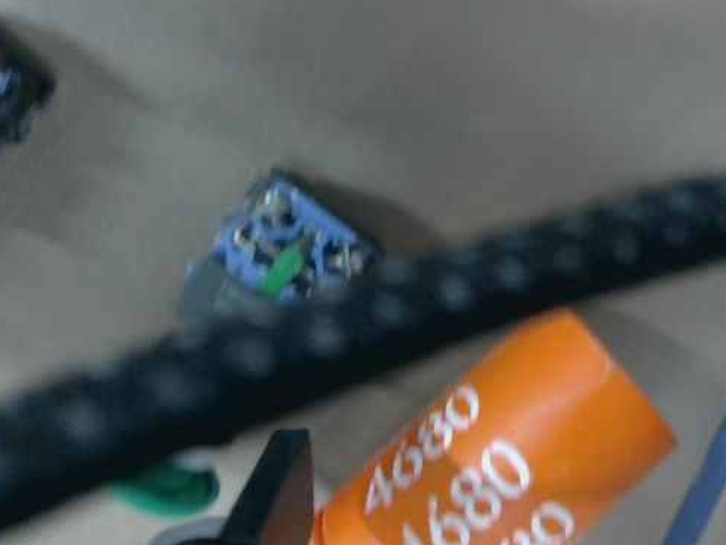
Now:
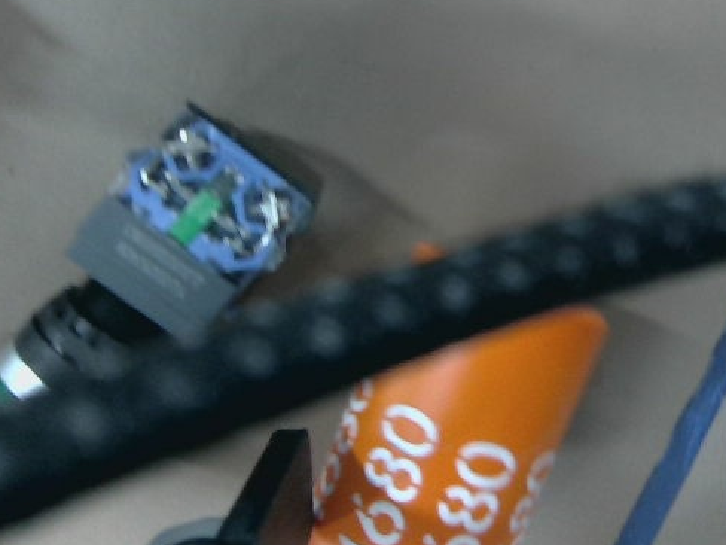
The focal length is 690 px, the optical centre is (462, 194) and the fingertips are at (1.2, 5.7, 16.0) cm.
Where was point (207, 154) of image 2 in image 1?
[289, 214]
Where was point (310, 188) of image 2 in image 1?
[378, 237]
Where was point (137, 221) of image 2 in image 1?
[231, 277]
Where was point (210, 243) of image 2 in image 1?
[295, 295]
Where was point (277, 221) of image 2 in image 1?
[350, 271]
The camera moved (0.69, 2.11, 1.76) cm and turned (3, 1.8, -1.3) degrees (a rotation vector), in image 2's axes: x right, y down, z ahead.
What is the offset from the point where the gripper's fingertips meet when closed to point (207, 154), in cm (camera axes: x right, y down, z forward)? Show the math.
Same point in image 1: (289, 214)
Lens distortion: small
With the camera's turn undone = (289, 214) rotated by (-3, -1.8, 1.3) degrees = (264, 246)
Disparity in y = 246 − 154 = 92 px
Pixels from centre = 246 − 194 = 52 px
Depth = (focal length × move down − pixels from centre × move ahead) / disparity = (690 × 2.11 − 52 × 1.76) / 92 = (1455.9 − 91.52) / 92 = 1364.38 / 92 = 14.8 cm
Right of the camera = (x − centre x) × depth / focal length = (207 − 462) × 14.8 / 690 = -5.5 cm
Down from the camera = (y − centre y) × depth / focal length = (154 − 194) × 14.8 / 690 = -0.9 cm
From the fingertips = (right, down, depth) − fingertips = (-5.5, -0.9, 14.8) − (1.2, 5.7, 16.0) = (-6.7, -6.6, -1.2) cm
Would closing now pinch that exact spot? no
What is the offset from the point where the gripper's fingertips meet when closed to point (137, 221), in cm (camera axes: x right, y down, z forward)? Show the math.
Same point in image 1: (231, 277)
Lens distortion: small
With the camera's turn undone = (231, 277) rotated by (-3, -1.8, 1.3) degrees = (202, 309)
Disparity in y = 309 − 221 = 88 px
Pixels from centre = 309 − 194 = 115 px
Depth = (focal length × move down − pixels from centre × move ahead) / disparity = (690 × 2.11 − 115 × 1.76) / 88 = (1455.9 − 202.4) / 88 = 1253.5 / 88 = 14.2 cm
Right of the camera = (x − centre x) × depth / focal length = (137 − 462) × 14.2 / 690 = -6.7 cm
Down from the camera = (y − centre y) × depth / focal length = (221 − 194) × 14.2 / 690 = 0.6 cm
From the fingertips = (right, down, depth) − fingertips = (-6.7, 0.6, 14.2) − (1.2, 5.7, 16.0) = (-7.9, -5.1, -1.8) cm
Would closing now pinch that exact spot? no
